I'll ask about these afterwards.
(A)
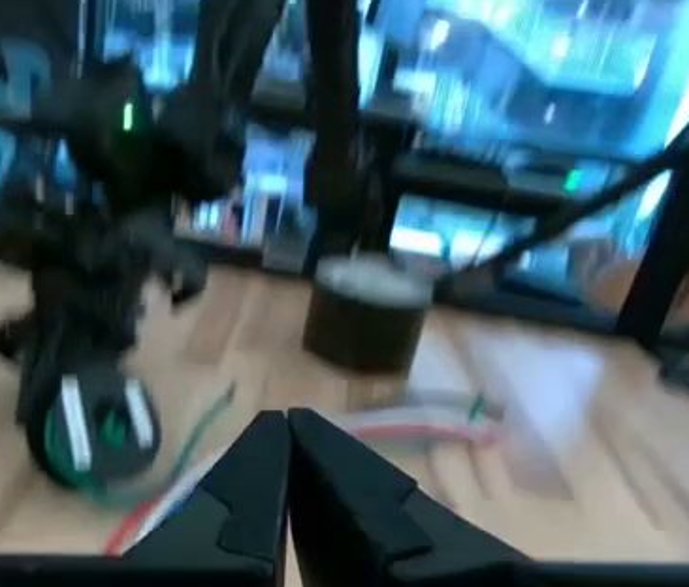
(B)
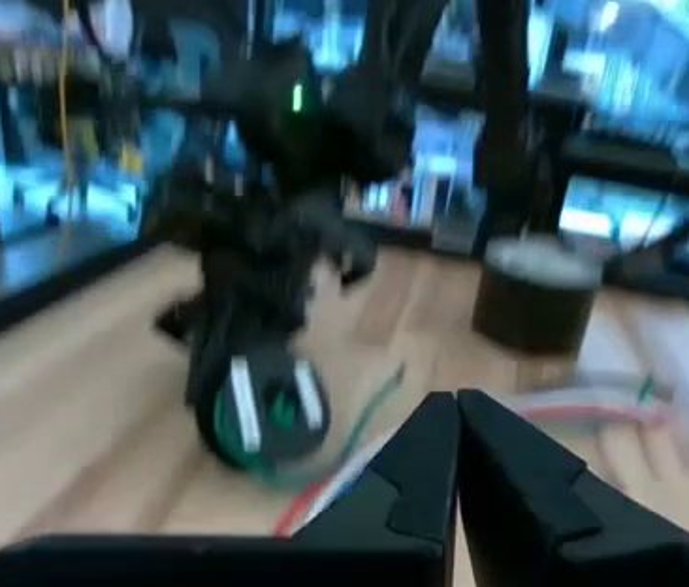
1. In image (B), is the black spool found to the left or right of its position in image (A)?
right
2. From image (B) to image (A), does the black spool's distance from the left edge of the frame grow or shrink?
shrink
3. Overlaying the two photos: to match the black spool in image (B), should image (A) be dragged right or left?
right
